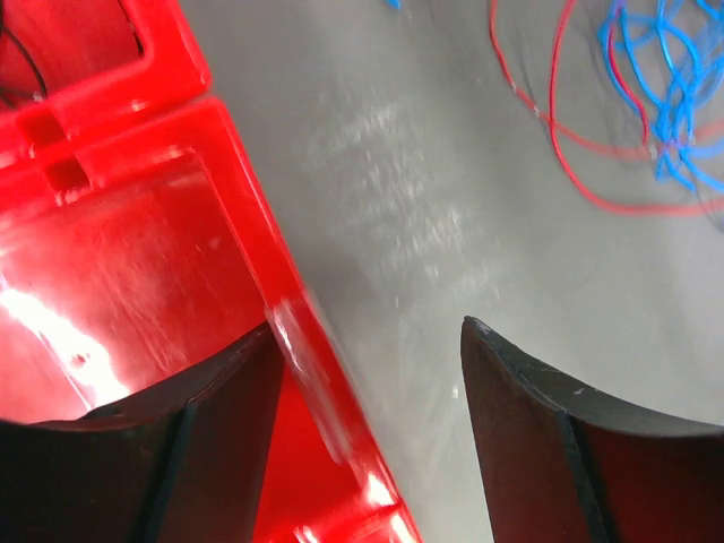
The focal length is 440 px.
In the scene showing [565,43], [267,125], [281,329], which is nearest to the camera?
[281,329]

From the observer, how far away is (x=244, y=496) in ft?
0.343

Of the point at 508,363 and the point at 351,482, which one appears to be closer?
the point at 508,363

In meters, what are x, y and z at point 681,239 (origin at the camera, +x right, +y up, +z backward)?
(0.168, 0.018, -0.234)

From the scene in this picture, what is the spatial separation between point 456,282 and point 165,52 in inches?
5.97

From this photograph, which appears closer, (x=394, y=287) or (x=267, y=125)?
(x=267, y=125)

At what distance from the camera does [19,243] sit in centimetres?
15.5

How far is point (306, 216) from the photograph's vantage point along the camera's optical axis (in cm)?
18.2

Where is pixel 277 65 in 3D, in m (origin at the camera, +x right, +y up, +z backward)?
(-0.034, 0.078, -0.166)

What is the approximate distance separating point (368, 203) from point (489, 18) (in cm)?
9.1

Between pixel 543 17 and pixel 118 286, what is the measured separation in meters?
0.206

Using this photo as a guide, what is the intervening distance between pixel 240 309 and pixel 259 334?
57mm

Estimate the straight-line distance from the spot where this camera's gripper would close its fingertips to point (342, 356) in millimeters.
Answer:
57

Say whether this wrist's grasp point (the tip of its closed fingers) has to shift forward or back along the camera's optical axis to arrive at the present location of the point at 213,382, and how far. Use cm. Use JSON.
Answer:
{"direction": "back", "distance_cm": 5.9}

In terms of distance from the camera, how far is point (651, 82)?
207 mm

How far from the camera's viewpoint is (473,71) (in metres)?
0.185

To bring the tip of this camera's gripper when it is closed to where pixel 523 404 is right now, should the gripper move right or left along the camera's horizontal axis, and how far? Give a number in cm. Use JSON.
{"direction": "right", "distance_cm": 3.0}

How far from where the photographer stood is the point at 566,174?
0.682 feet

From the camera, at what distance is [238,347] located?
113 mm

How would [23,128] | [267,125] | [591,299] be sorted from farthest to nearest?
1. [591,299]
2. [267,125]
3. [23,128]

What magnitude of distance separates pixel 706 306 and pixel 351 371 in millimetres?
209

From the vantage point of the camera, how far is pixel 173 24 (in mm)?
90

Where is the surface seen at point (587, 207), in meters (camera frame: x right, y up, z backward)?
(0.108, 0.032, -0.215)

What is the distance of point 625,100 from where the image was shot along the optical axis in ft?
0.676

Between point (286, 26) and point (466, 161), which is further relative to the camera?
point (466, 161)

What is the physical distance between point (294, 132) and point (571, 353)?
0.588 feet

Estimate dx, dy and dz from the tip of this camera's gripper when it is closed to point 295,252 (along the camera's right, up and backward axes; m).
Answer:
(-0.031, 0.027, -0.036)
